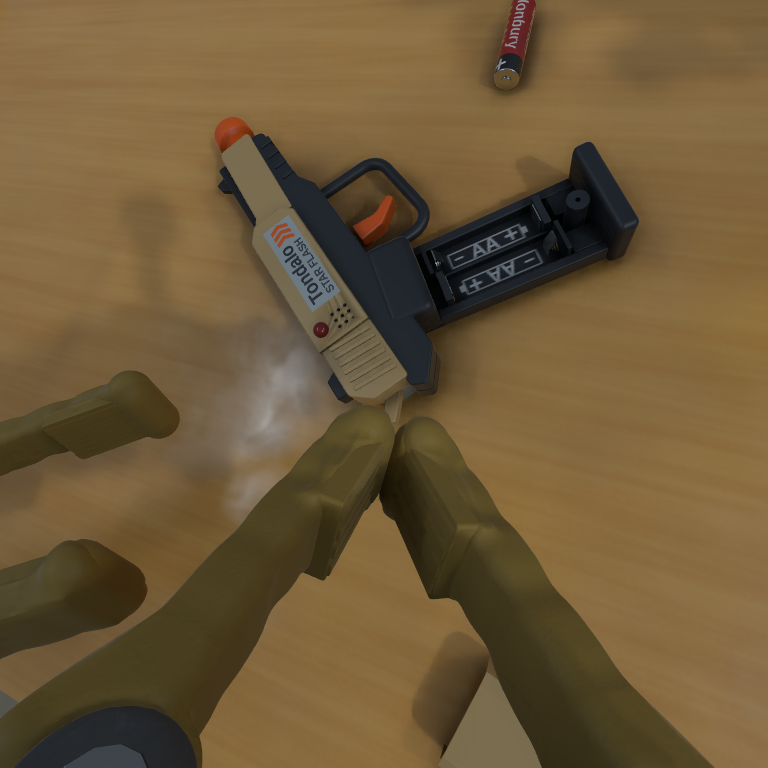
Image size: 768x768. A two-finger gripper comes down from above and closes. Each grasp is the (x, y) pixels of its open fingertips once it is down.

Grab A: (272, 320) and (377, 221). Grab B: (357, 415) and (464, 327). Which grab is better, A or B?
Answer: A

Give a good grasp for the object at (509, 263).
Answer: [[386, 223], [445, 196]]

